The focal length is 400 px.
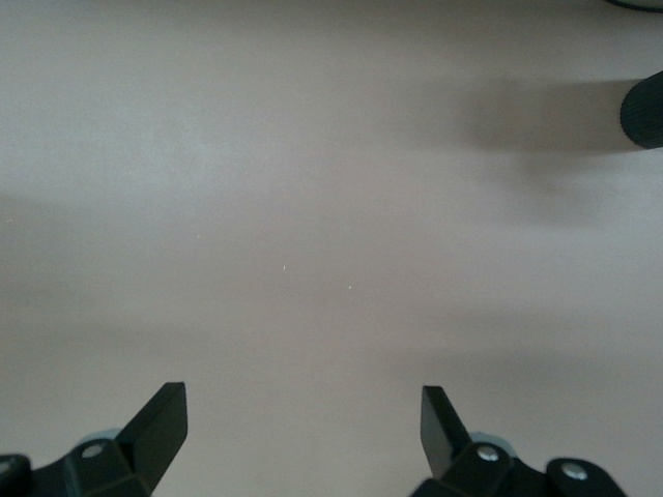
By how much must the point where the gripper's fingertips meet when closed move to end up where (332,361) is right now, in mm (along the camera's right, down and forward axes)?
(8, 102, 416)

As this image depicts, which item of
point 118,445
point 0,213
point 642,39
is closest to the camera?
point 118,445

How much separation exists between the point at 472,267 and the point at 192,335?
1.358 feet

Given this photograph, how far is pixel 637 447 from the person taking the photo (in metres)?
0.581

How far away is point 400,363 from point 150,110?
0.501 meters

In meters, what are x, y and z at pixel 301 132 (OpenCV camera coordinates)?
(-0.044, -0.162, 0.549)

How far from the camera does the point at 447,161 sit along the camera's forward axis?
1.797 feet

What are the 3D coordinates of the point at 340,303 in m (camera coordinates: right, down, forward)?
(0.009, 0.076, 0.571)

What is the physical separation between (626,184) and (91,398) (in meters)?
0.827

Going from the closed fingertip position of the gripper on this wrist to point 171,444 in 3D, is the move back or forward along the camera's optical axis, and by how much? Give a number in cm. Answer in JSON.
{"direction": "back", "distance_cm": 2.7}

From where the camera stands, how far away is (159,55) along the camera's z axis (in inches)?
21.41

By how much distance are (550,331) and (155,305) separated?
56.8cm

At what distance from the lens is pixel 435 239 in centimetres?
55.9

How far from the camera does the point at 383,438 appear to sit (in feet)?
1.933

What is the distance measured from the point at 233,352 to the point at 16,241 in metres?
0.353

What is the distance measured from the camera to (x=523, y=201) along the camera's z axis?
21.67 inches

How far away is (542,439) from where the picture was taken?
583mm

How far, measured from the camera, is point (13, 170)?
0.565m

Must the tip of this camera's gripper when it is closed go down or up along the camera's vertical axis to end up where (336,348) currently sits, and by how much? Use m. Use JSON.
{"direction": "down", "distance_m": 0.082}

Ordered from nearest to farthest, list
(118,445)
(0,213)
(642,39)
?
1. (118,445)
2. (642,39)
3. (0,213)

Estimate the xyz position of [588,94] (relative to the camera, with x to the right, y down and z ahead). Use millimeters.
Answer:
(343, -209, 534)

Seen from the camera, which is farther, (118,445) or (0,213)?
(0,213)

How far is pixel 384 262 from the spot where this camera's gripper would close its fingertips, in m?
0.410

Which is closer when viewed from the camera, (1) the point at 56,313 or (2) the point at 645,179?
(2) the point at 645,179

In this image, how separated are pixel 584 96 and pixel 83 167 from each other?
2.291 feet

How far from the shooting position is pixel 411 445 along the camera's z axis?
23.20 inches

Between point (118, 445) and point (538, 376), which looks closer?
point (118, 445)
